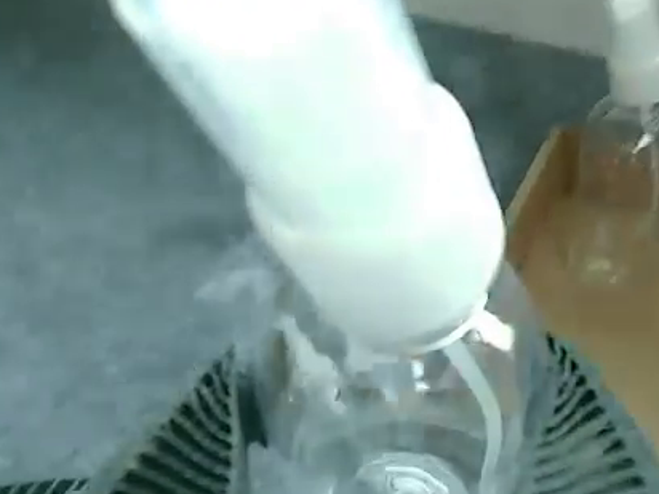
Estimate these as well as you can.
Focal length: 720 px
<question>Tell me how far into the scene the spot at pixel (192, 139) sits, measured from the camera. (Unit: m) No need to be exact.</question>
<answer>0.45 m</answer>
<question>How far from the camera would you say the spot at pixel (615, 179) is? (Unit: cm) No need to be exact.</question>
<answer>31 cm</answer>
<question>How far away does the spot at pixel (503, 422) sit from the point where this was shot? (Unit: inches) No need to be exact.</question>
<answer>4 in</answer>
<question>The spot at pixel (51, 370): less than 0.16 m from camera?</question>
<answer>no</answer>
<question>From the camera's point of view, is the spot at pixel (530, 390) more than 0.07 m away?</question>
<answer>yes</answer>
